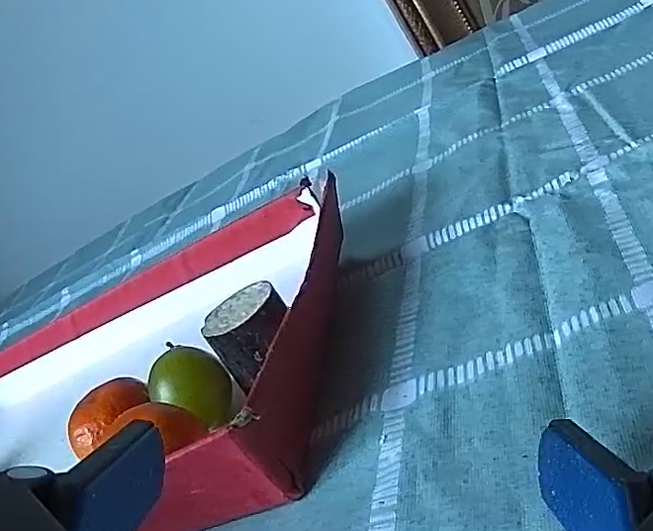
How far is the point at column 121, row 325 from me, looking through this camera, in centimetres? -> 42.1 centimetres.
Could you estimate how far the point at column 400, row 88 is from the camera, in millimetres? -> 607 millimetres.
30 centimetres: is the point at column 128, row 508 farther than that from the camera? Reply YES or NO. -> NO.
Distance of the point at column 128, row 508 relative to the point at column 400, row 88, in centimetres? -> 53.5 centimetres.
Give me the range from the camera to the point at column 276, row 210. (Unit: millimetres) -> 384 millimetres.
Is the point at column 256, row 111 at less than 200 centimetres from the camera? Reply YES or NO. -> YES.
